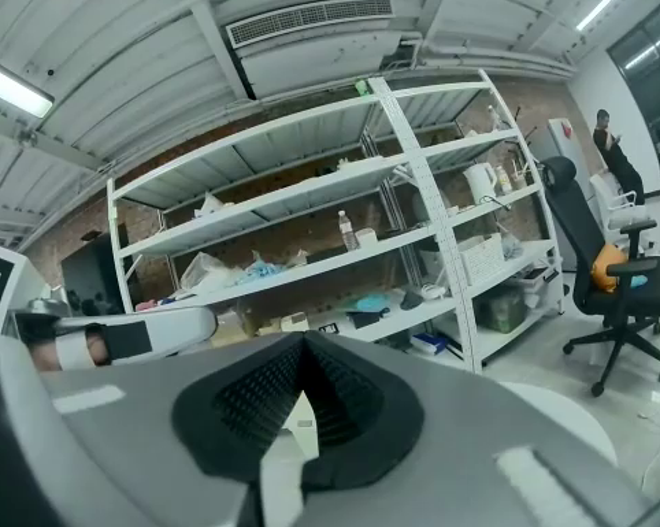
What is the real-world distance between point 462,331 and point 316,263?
0.883 m

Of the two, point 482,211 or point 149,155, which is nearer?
point 482,211

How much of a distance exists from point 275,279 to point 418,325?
1.158 m

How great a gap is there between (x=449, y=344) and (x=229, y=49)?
8.428ft

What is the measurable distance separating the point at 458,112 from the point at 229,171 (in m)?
1.961

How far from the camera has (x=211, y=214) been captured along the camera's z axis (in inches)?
37.09

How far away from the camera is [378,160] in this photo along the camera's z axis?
0.983 m

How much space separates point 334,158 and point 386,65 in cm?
114.0

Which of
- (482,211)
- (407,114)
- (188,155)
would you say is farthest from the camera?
(407,114)

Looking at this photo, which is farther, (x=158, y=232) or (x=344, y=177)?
(x=158, y=232)

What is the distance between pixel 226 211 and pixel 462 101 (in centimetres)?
186.5

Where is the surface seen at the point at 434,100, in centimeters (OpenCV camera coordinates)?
(77.1, -109.3, 111.0)

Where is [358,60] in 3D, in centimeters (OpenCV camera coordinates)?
(28.6, -164.1, 122.5)

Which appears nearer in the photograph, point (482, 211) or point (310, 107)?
point (482, 211)

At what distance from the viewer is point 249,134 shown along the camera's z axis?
917mm

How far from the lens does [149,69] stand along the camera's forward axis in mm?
783

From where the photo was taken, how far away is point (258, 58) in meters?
0.940

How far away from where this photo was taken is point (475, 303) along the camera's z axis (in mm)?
1257

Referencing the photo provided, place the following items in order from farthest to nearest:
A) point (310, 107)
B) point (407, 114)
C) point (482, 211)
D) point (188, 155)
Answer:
point (310, 107)
point (407, 114)
point (482, 211)
point (188, 155)

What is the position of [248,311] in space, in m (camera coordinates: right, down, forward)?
(-0.463, 0.288, 1.143)

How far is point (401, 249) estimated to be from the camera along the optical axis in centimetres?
156.3

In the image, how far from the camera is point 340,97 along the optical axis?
1507mm

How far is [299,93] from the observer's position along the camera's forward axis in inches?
52.97
